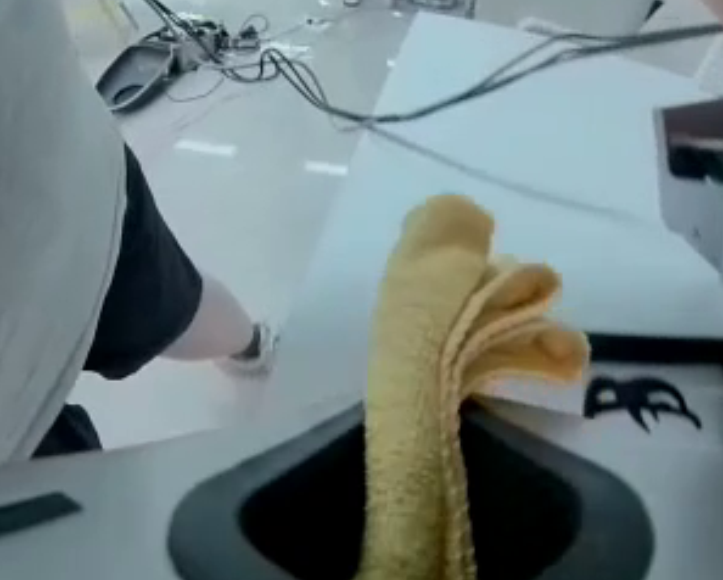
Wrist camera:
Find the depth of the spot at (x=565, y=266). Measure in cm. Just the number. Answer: 18.0
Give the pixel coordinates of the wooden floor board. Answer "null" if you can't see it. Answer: null
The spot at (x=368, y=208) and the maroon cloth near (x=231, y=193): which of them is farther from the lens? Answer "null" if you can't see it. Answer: null
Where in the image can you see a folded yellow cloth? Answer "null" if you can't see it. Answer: (x=419, y=352)
